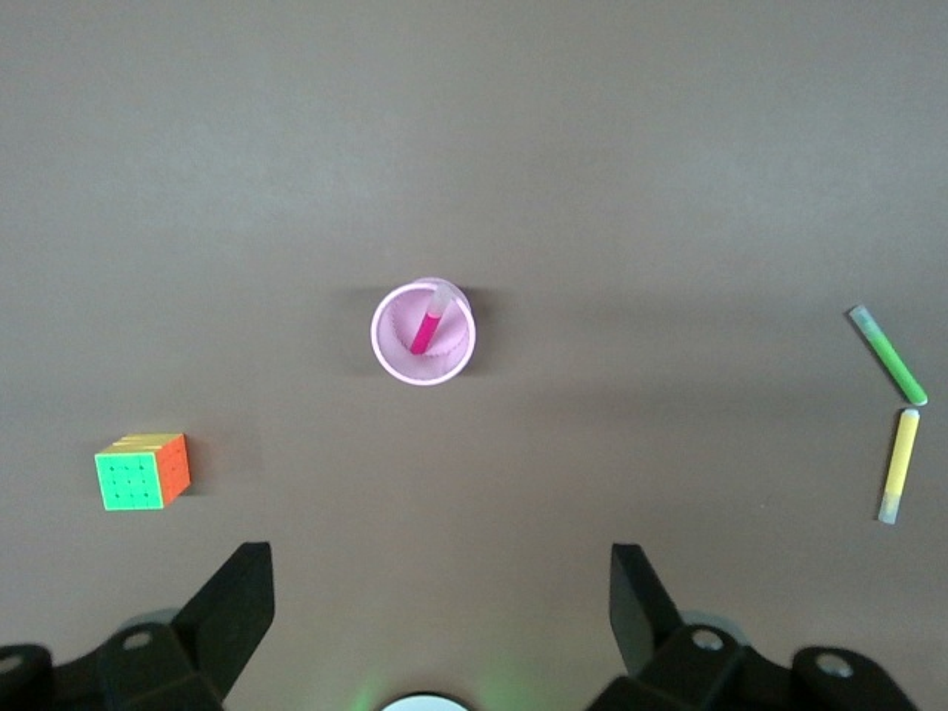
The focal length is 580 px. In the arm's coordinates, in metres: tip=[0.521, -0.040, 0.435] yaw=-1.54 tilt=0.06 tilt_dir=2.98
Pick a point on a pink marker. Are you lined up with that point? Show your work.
Pink marker: pixel (442, 295)
Going straight down, the gripper lands at: (473, 359)
Offset right in the picture ≈ -0.022 m
Offset up in the picture ≈ 0.071 m
Picture right, in the arm's axes = (cos(yaw), sin(yaw)) = (cos(-1.54), sin(-1.54)) = (0.031, -1.000)
Picture up, in the arm's axes = (-sin(yaw), cos(yaw)) = (1.000, 0.031)
Move = offset right * picture right + offset up * picture up = -0.022 * (0.031, -1.000) + 0.071 * (1.000, 0.031) = (0.070, 0.024) m
Target = tip + move = (0.521, -0.040) + (0.070, 0.024) = (0.591, -0.016) m
Distance to move = sqrt(0.070^2 + 0.024^2) = 0.074 m
Lined up (within 0.02 m)? 0.074 >= 0.02, so no
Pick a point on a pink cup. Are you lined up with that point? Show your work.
Pink cup: pixel (409, 307)
Going straight down, the gripper lands at: (473, 359)
Offset right in the picture ≈ -0.062 m
Offset up in the picture ≈ 0.056 m
Picture right, in the arm's axes = (cos(yaw), sin(yaw)) = (cos(-1.54), sin(-1.54)) = (0.031, -1.000)
Picture up, in the arm's axes = (-sin(yaw), cos(yaw)) = (1.000, 0.031)
Move = offset right * picture right + offset up * picture up = -0.062 * (0.031, -1.000) + 0.056 * (1.000, 0.031) = (0.054, 0.064) m
Target = tip + move = (0.521, -0.040) + (0.054, 0.064) = (0.575, 0.024) m
Distance to move = sqrt(0.054^2 + 0.064^2) = 0.084 m
Lined up (within 0.02 m)? 0.084 >= 0.02, so no
